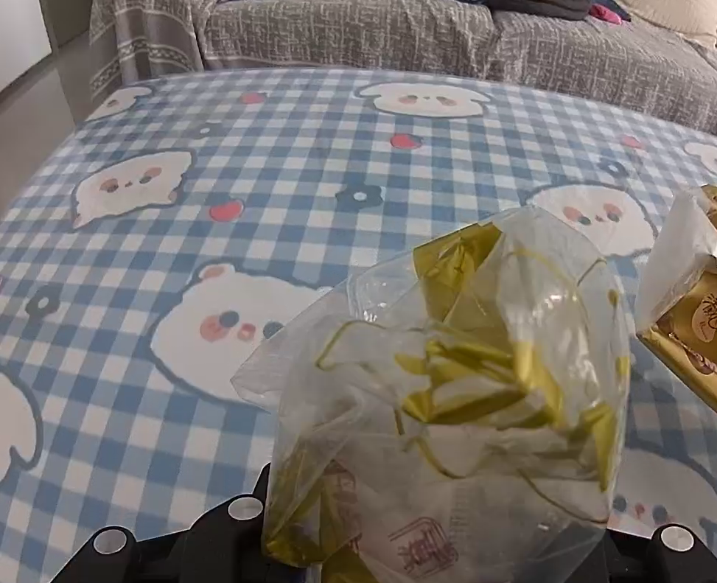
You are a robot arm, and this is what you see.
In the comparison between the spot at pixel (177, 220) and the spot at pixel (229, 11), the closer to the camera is the spot at pixel (177, 220).
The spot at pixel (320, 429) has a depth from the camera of 6 centimetres.
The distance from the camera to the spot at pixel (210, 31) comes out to 84 centimetres.
